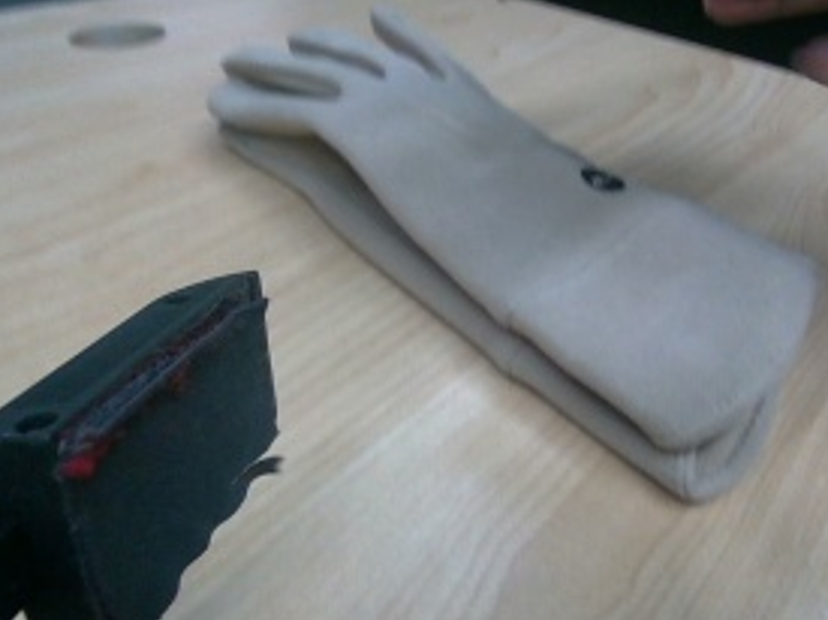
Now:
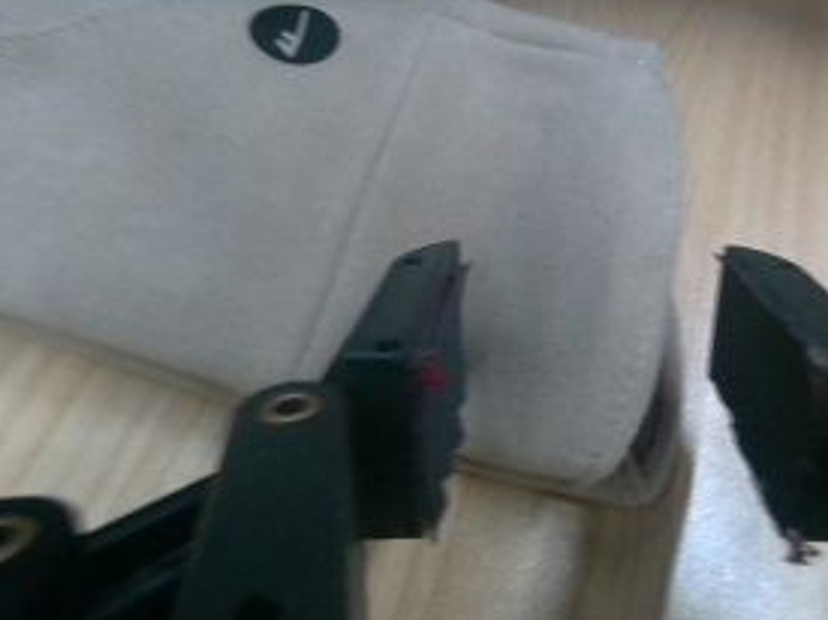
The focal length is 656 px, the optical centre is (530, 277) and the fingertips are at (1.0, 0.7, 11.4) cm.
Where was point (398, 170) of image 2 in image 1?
[631, 248]
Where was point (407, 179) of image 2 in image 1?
[634, 255]
